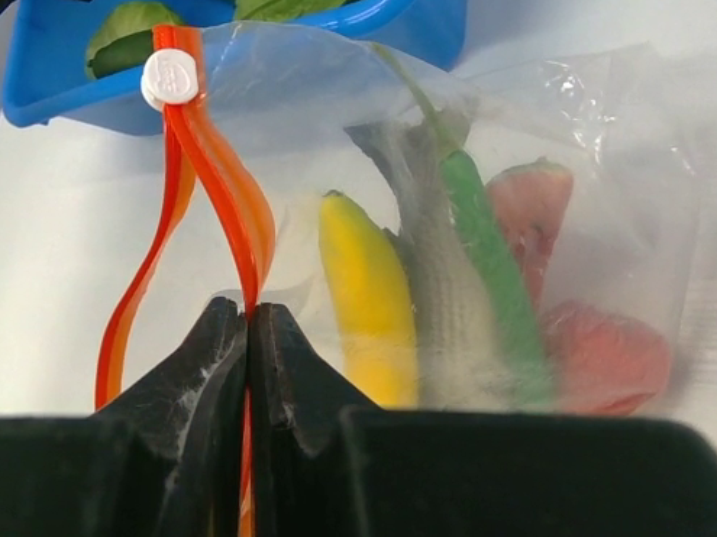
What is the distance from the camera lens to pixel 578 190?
1.194 ft

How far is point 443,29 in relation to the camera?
1.247 ft

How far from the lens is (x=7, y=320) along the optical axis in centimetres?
62.9

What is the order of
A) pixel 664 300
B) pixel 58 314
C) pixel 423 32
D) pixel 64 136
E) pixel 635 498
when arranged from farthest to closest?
pixel 64 136
pixel 58 314
pixel 423 32
pixel 664 300
pixel 635 498

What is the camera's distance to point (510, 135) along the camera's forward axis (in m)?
0.382

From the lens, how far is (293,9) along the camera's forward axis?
0.403 m

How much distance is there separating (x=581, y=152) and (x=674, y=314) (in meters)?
0.098

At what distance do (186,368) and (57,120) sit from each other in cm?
66.4

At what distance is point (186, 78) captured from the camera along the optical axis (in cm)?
12.8

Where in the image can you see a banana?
[367,300]

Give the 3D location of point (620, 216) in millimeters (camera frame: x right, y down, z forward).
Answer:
(136, -28, 354)

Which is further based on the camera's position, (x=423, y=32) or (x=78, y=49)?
(x=78, y=49)

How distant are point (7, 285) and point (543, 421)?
0.724 metres

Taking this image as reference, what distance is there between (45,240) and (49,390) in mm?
160

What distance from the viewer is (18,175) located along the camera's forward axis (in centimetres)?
67.9

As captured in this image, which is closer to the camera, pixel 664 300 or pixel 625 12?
pixel 664 300

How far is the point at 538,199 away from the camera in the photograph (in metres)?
0.366

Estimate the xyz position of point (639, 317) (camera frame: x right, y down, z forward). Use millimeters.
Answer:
(139, 24, 341)
